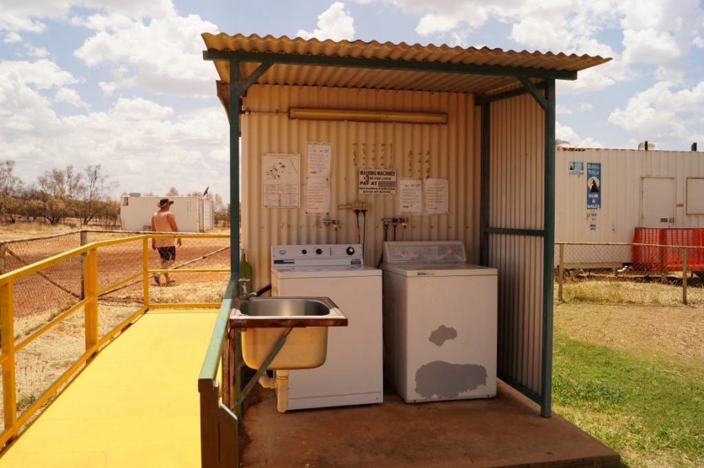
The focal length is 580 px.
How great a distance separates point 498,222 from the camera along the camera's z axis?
569 cm

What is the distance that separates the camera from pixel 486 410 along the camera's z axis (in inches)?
190

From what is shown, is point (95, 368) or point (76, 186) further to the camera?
point (76, 186)

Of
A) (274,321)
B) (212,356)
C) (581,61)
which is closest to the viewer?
(212,356)

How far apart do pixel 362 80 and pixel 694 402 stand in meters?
4.17

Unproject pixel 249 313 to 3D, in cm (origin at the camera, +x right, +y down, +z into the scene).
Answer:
(-66, 51, 372)

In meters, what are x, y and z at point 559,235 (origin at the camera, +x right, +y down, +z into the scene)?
(4.61, 0.02, 12.86)

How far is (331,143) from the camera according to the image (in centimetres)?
568

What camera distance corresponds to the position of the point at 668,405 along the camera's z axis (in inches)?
200

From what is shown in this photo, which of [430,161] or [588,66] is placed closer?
[588,66]

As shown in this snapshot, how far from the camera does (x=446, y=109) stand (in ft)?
19.5

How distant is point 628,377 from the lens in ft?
19.4

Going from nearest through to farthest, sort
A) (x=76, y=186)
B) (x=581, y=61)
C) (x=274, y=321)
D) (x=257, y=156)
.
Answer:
(x=274, y=321), (x=581, y=61), (x=257, y=156), (x=76, y=186)

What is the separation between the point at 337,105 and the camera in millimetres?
5684

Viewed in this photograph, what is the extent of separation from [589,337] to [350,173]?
4108 millimetres

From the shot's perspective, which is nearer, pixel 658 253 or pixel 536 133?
pixel 536 133

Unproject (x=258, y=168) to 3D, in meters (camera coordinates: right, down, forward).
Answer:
(-0.89, -0.62, 5.50)

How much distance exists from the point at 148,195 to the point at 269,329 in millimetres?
28999

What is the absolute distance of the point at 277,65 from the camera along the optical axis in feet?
15.8

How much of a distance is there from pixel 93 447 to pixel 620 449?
373 centimetres

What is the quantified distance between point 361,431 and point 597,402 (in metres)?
2.29

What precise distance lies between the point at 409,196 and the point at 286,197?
125cm

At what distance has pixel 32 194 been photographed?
4572cm
